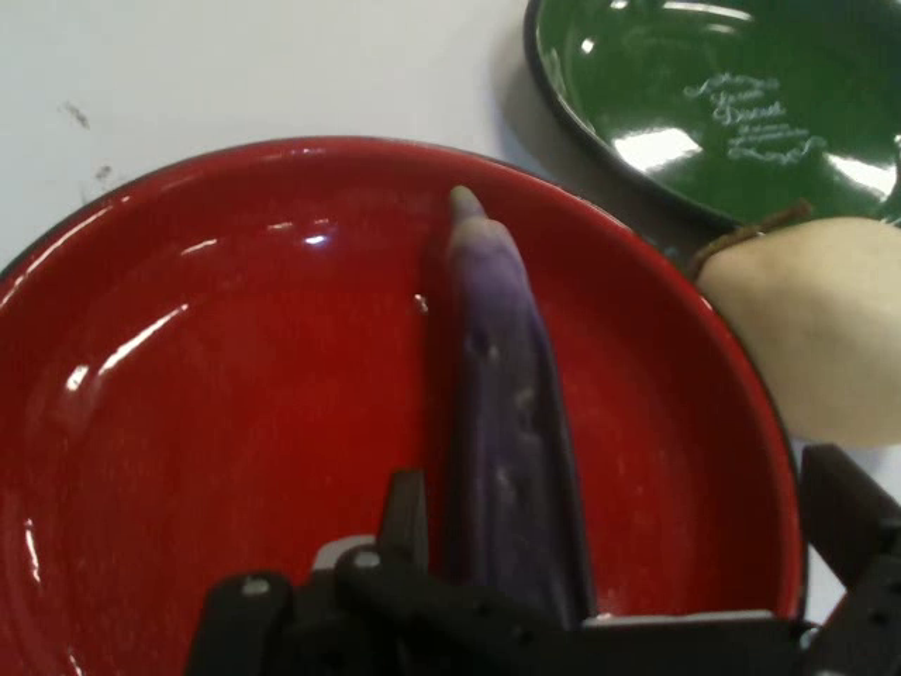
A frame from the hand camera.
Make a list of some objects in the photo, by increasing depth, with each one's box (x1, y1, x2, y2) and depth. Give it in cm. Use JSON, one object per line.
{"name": "purple eggplant", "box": [446, 187, 596, 628], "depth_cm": 22.5}
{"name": "white pear", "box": [697, 217, 901, 448], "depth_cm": 26.5}
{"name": "red plate", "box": [0, 138, 802, 676], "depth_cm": 27.9}
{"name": "green plate", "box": [525, 0, 901, 224], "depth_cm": 40.9}

